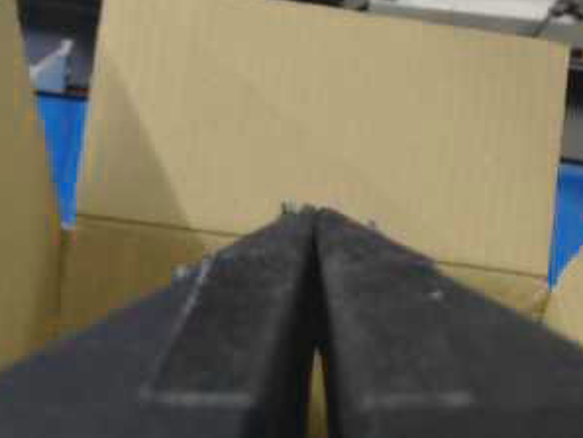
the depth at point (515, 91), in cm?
46.0 centimeters

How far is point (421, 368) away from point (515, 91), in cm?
36.9 centimeters

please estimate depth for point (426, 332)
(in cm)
11.1 centimeters

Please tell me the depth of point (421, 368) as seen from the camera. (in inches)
4.1 inches

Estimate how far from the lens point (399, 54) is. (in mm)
461 millimeters

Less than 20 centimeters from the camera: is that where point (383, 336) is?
yes

